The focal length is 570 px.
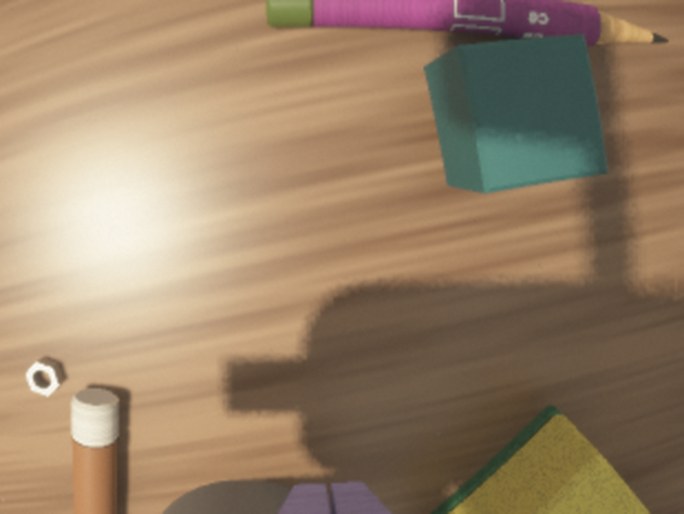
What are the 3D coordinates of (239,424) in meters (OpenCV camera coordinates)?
(-0.030, 0.050, 0.164)

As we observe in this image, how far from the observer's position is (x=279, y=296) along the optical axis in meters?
0.16

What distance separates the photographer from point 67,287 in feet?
0.50

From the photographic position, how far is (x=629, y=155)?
0.531 feet

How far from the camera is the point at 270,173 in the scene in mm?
152

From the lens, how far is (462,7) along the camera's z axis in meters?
0.14

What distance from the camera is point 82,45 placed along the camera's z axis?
0.461 feet

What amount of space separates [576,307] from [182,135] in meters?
0.13

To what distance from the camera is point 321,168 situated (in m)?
0.15

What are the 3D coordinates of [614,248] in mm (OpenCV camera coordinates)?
(86, -4, 166)

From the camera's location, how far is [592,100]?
12.4cm
